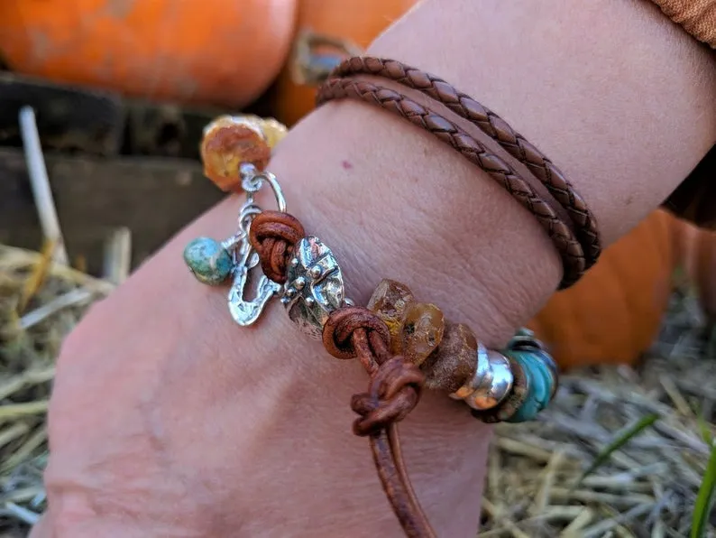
Prompt: Say whether the spot at pixel (469, 270) is located less than 10 cm from the camera that shot this. Return a boolean.
Response: false

Prompt: Which is further into the scene, the hanging charm @ (238, 254) or the leather knot @ (388, 396)? Answer in a sentence.
Response: Comparing how far the hanging charm @ (238, 254) and the leather knot @ (388, 396) are from the camera, the farther is the hanging charm.

Prompt: Camera-to-spot at pixel (236, 153) range? Answer in a sentence.
Response: The distance between the lens and the spot at pixel (236, 153) is 21.8 cm.

